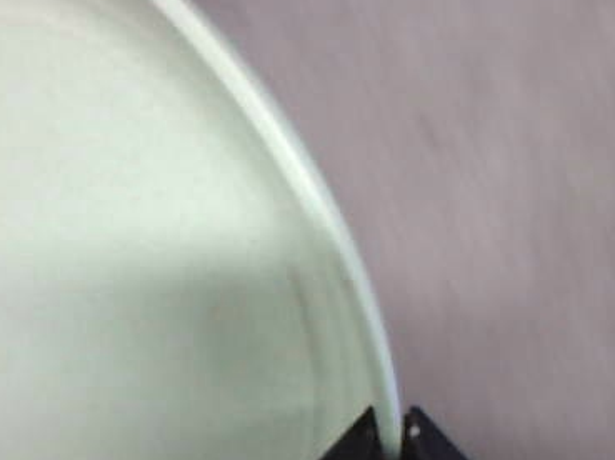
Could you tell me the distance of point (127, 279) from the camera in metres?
0.15

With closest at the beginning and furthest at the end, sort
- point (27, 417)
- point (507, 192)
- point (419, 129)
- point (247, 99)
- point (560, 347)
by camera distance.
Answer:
point (247, 99)
point (27, 417)
point (560, 347)
point (507, 192)
point (419, 129)

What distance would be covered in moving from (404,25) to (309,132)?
0.07 m

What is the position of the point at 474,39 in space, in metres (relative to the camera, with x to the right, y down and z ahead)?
(0.084, -0.096, 0.382)

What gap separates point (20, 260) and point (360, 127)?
0.26 metres

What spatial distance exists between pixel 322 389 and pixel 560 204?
0.23m

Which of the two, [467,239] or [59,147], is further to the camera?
[467,239]

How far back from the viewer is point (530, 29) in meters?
0.37

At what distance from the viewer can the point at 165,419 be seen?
155 millimetres

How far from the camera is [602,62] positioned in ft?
1.14

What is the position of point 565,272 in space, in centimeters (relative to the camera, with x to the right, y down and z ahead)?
(11.5, 1.9, 32.7)

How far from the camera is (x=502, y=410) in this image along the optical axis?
322 millimetres

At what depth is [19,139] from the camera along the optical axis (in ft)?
0.49

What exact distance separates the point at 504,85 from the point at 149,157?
266 millimetres

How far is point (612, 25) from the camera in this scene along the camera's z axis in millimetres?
351

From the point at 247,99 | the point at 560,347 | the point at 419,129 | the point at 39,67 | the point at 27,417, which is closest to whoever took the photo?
the point at 247,99

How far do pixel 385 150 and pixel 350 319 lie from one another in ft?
0.86

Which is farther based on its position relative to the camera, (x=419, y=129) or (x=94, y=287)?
(x=419, y=129)

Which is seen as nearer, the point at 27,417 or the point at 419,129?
the point at 27,417

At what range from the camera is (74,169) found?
0.481 feet

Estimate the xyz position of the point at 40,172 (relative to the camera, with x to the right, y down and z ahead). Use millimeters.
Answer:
(-49, -10, 150)

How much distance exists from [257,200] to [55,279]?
0.05 metres

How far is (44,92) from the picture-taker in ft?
0.47
